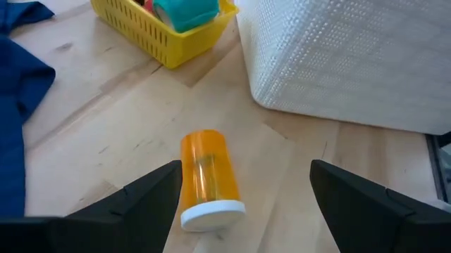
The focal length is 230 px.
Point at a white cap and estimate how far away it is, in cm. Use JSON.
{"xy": [212, 214], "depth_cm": 14.4}
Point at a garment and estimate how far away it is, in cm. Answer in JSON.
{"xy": [27, 76], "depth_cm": 18.9}
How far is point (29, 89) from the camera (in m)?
0.187
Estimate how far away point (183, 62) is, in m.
0.268
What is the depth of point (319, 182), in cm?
9.9
